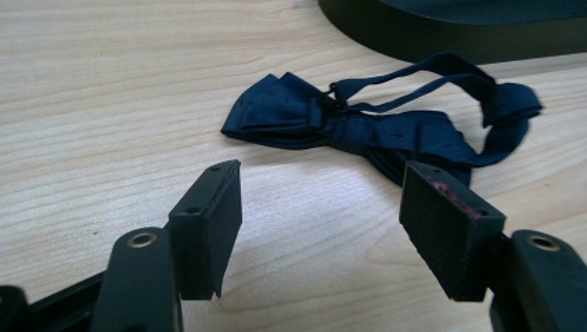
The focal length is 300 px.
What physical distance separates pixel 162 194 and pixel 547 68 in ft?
0.830

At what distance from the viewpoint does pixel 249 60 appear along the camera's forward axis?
0.181 m

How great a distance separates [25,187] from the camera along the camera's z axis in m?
0.124

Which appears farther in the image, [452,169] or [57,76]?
[57,76]

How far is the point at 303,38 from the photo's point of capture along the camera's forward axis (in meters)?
0.198

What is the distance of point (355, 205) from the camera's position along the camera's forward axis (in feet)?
0.436

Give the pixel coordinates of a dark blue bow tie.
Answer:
[360, 125]

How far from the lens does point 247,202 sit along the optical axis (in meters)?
0.129

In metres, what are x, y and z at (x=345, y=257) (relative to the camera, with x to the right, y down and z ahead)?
(0.021, 0.037, 0.120)

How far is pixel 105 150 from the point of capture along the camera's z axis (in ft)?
0.449

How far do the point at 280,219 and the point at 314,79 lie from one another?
91 mm

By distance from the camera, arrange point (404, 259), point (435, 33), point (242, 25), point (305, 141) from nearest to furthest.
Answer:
point (404, 259) < point (305, 141) < point (435, 33) < point (242, 25)

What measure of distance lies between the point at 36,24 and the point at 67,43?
0.092ft

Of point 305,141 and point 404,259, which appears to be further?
point 305,141

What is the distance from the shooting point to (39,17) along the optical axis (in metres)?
0.185

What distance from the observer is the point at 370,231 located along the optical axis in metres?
0.127

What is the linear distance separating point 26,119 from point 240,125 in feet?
0.334

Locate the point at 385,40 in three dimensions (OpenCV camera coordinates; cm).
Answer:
(5.8, -7.9, 18.8)
